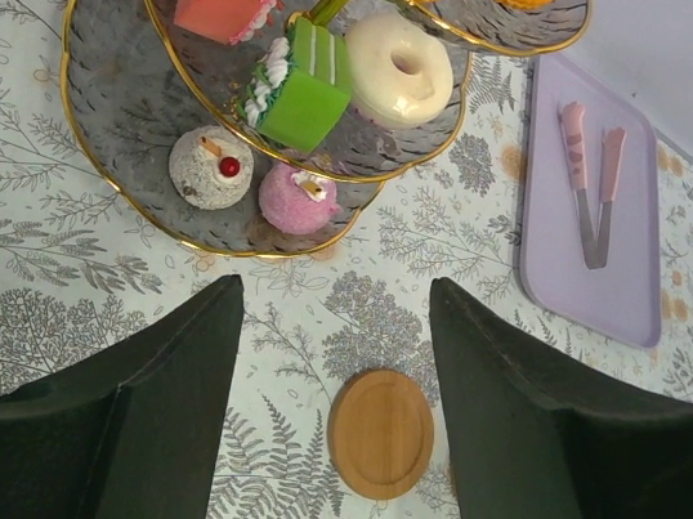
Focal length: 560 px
Prompt: If this image were projected onto a see-through screen, is the lilac rectangular tray seen at (606, 296) on the left or right for viewers behind the screen?
Response: Left

Prompt: Hooking the lilac rectangular tray seen at (606, 296) and towing it rightward across the picture would take it which way, toward the centre or away from the centre?
Response: Away from the centre

Prompt: If y increases upward from the bottom of the image, is the y of the pink cupcake minus the y of the doughnut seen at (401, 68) positive or negative?
Response: Negative

